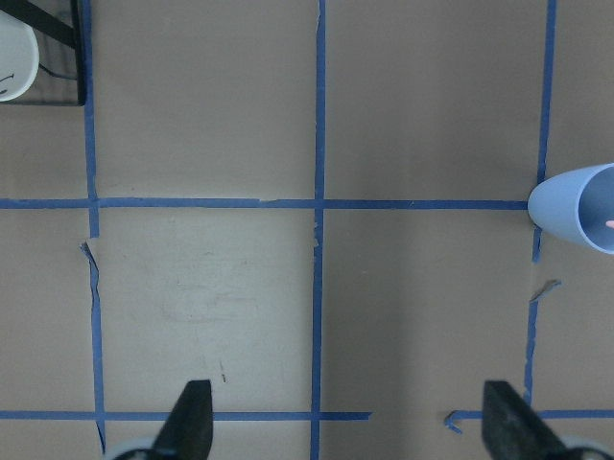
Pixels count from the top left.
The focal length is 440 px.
Estimate depth: point column 179, row 73.
Answer:
17.9 in
how far away is point column 479, row 309 from point column 317, row 434
Answer:
9.0 in
How much distance separates the camera from point column 109, row 394?
Answer:
19.2 in
Check: point column 481, row 181 nearer than 8.4 in to camera? Return a boolean.
Answer:
false
At what distance from the camera does point column 167, row 282 appear?
Answer:
18.8 in
quick q: point column 479, row 309 under 10 in from the cam? Return a boolean.
Answer:
false
Please compute the straight-line distance between point column 481, row 181 and point column 167, row 282.
Answer:
13.9 in
